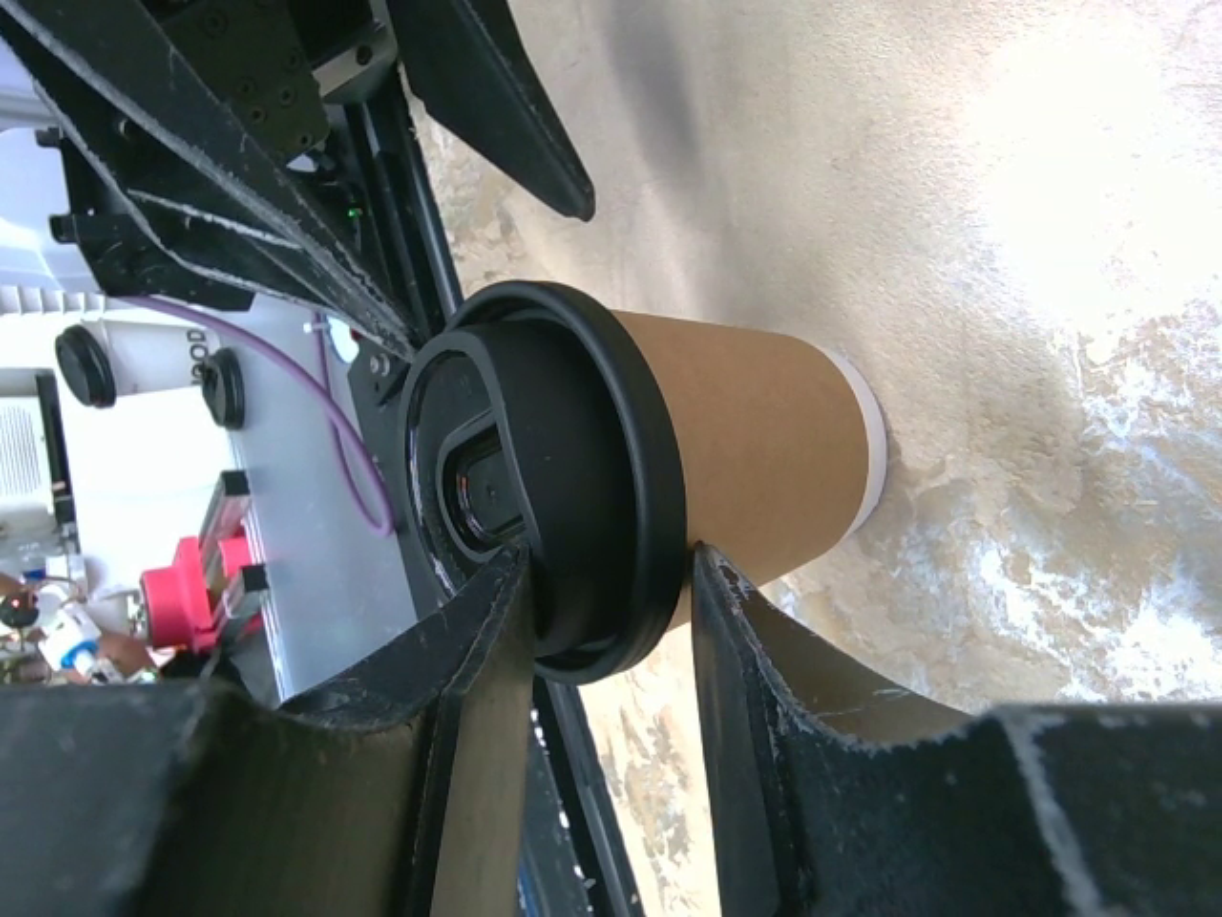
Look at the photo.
In the real world, how long is the black lid at x=83, y=362? Give it in m. Leave out the unit.
0.084
How far away from the viewer does the black lid at x=83, y=362 sit? Give it in m. Leave out the unit.
0.768
